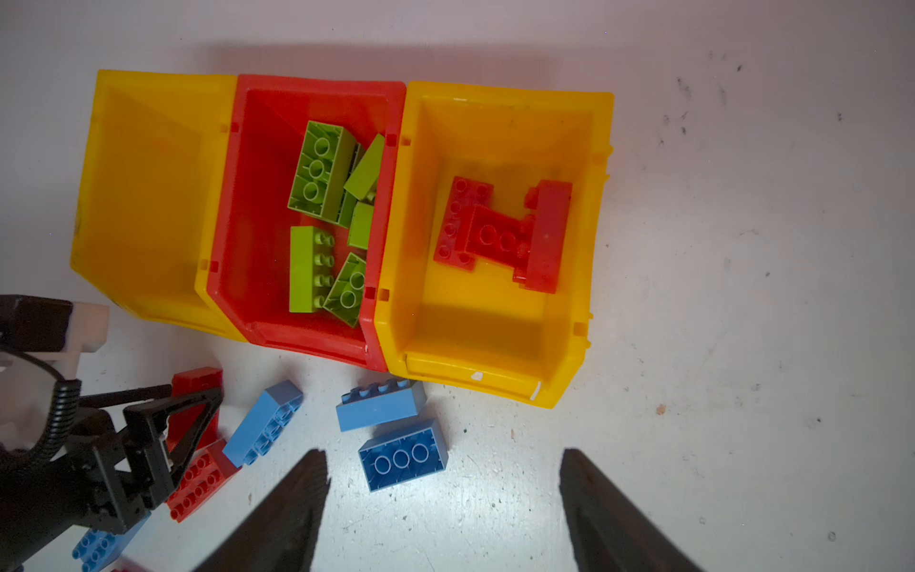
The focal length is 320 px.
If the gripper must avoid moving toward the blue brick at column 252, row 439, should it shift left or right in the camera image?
right

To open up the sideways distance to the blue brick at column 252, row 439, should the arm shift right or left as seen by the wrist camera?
right

